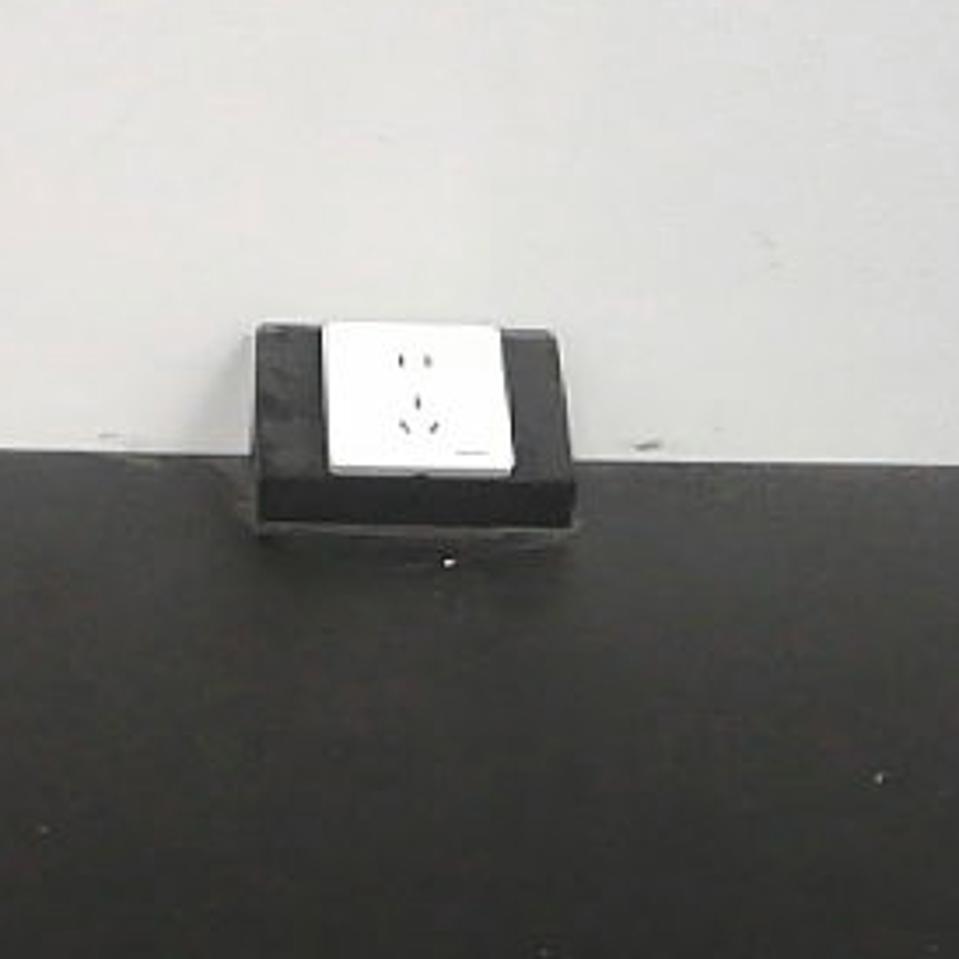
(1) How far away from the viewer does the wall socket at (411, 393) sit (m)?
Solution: 0.804
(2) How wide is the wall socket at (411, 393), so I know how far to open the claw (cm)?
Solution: 8.4
